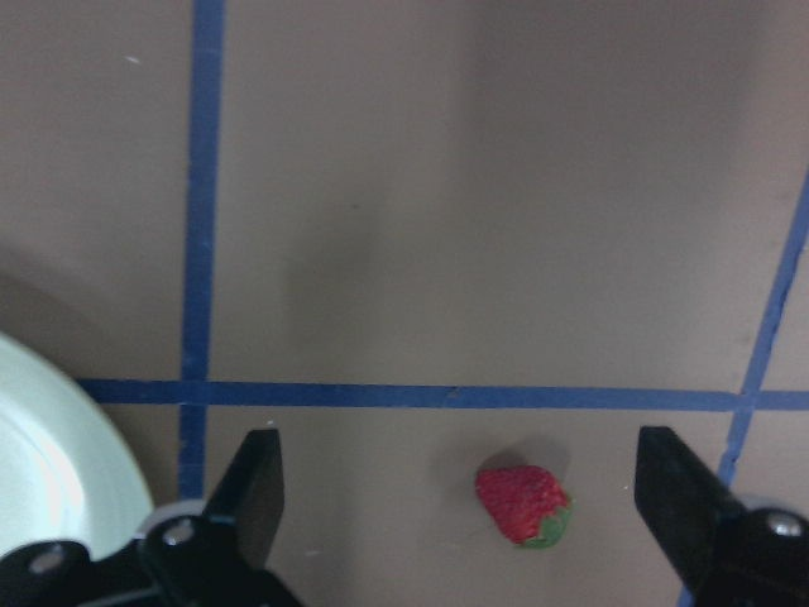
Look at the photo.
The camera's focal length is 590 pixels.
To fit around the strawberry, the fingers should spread 3.0cm.
